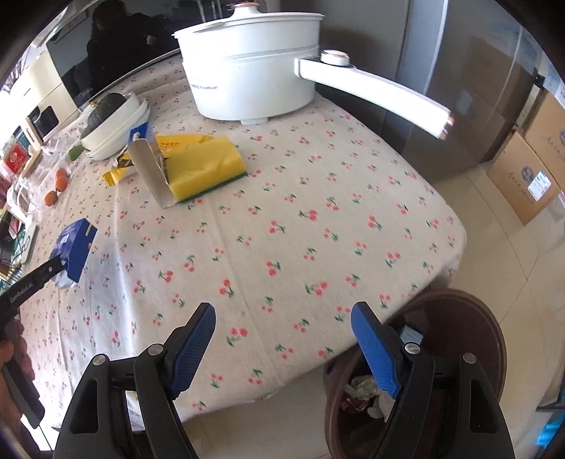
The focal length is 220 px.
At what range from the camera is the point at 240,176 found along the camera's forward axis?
0.802 feet

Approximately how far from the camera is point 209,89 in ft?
0.781

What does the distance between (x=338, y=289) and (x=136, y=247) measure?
8.60 inches

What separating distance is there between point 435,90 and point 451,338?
1.366 feet

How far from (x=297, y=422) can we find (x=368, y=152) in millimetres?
541

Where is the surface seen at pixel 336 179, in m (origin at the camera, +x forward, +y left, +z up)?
(0.236, -0.060, 0.079)

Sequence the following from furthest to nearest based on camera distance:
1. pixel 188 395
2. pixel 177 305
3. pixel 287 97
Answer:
pixel 287 97
pixel 177 305
pixel 188 395

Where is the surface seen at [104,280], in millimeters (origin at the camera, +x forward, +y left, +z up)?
(202, 225, -41)

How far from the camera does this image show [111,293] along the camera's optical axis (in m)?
0.195

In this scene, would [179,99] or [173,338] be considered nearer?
[173,338]

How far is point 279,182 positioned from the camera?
237 millimetres

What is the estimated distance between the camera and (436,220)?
205 mm

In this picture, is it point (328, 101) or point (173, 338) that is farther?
point (328, 101)

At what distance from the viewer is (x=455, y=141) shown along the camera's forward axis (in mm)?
391

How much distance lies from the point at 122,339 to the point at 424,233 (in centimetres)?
34.5

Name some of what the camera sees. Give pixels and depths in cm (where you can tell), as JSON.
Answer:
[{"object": "yellow sponge", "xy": [205, 169], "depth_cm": 21.4}, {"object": "brown trash bin", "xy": [470, 318]}]

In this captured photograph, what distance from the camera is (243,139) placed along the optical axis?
281 mm

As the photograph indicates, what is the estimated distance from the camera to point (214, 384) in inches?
5.67
